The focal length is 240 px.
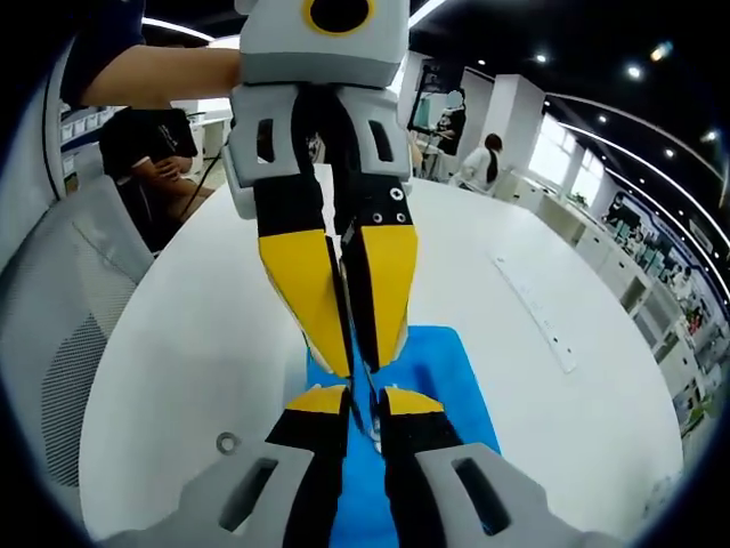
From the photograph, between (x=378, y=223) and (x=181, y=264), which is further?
(x=181, y=264)

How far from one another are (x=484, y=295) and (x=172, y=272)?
445mm

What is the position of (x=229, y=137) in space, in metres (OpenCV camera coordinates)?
(-0.055, -0.056, 0.073)

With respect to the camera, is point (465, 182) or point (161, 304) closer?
point (161, 304)

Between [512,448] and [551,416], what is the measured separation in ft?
0.259

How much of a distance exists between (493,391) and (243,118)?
11.61 inches

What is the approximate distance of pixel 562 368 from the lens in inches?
9.57

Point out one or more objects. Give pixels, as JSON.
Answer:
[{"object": "tweezers", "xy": [367, 378]}]

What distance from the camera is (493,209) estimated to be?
72.9 centimetres

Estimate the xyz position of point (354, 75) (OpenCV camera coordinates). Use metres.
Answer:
(-0.006, -0.099, 0.086)

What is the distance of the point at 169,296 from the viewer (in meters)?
0.215

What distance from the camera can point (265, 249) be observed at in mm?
70

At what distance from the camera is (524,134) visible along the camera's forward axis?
2916 millimetres

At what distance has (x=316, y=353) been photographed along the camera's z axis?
0.248 feet

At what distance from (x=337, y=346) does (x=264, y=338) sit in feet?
0.556

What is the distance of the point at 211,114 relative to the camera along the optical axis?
104.38 inches

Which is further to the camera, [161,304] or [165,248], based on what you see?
[165,248]

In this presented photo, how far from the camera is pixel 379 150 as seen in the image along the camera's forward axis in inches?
3.63
